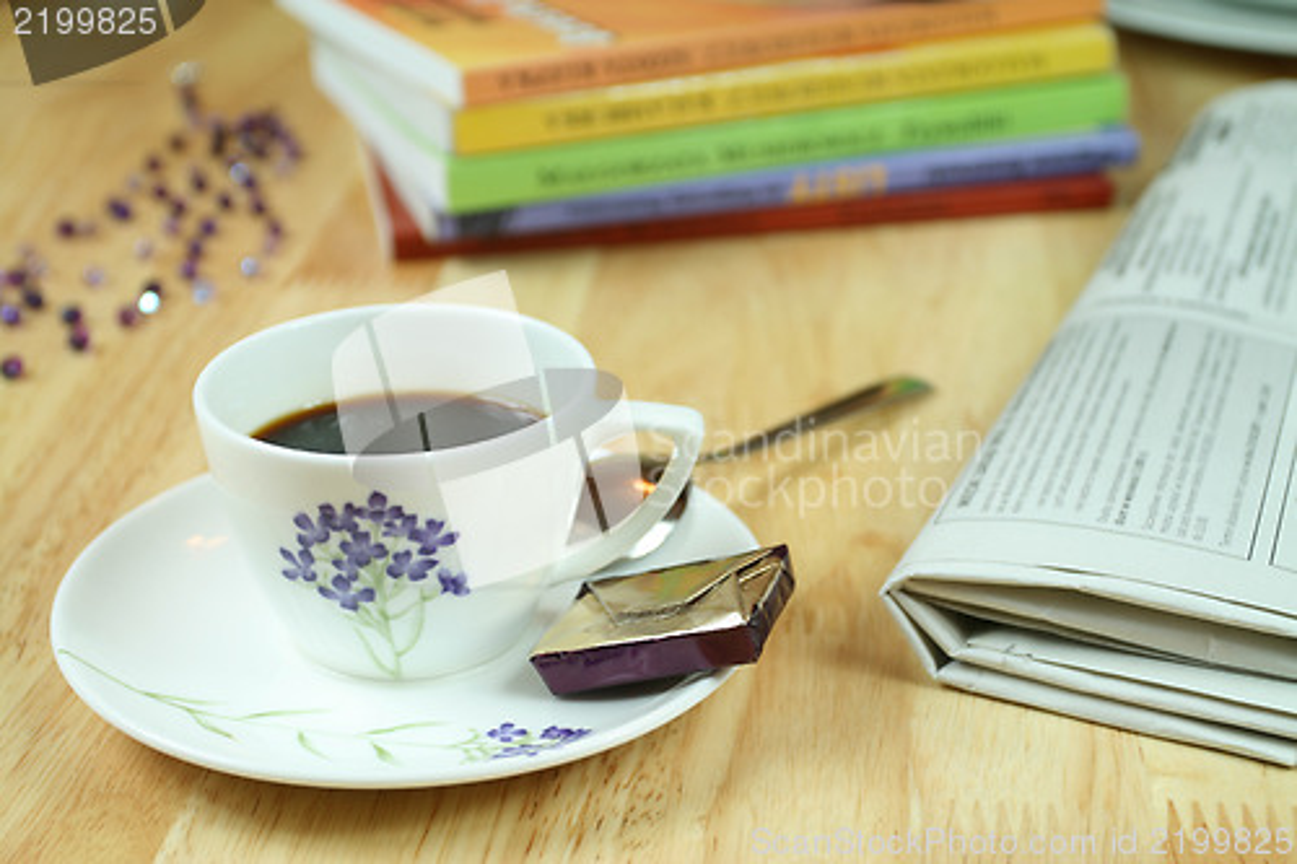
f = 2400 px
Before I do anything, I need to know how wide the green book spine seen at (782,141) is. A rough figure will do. It measures about 13 millimetres.
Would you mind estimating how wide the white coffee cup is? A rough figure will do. Close to 90 millimetres.
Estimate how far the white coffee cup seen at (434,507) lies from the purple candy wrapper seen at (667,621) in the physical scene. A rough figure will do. 49 millimetres
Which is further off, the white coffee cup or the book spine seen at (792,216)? That's the book spine.
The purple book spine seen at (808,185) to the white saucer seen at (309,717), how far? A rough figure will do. Around 292 millimetres.
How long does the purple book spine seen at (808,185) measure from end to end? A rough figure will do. I'd say 203 millimetres.
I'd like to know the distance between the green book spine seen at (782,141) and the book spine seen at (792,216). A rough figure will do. It comes to 23 millimetres.
